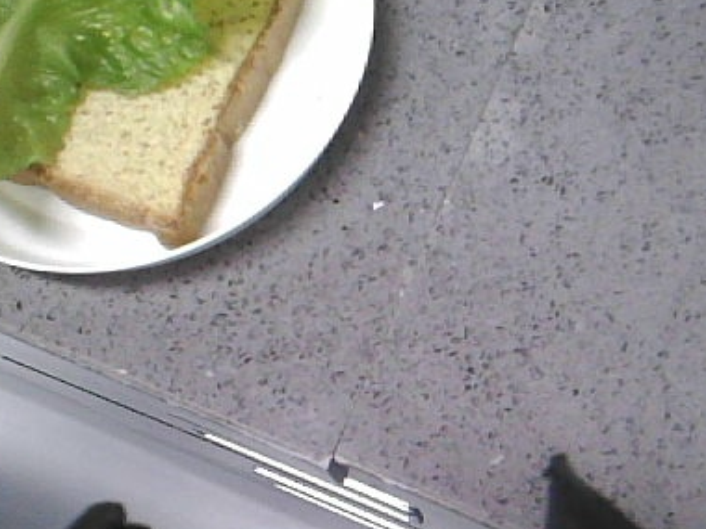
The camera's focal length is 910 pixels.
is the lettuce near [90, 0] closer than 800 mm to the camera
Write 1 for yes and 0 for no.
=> 1
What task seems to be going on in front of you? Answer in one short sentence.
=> A sandwich seems to be being made.
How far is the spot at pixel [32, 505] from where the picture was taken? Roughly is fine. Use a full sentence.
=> In this image, the depth of the spot at pixel [32, 505] is roughly 1129 mm.
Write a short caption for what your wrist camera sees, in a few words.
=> Lettuce on bread, on a white plate
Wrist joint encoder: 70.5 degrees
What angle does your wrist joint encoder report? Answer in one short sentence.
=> My wrist joint encoder reports 70.5 degrees.
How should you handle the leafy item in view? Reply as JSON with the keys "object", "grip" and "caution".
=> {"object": "lettuce", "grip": "light pinch", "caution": "avoid tearing or crushing the leaf"}
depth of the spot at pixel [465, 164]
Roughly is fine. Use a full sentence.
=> Seen from the camera, the spot at pixel [465, 164] lies at a depth of 313 mm.
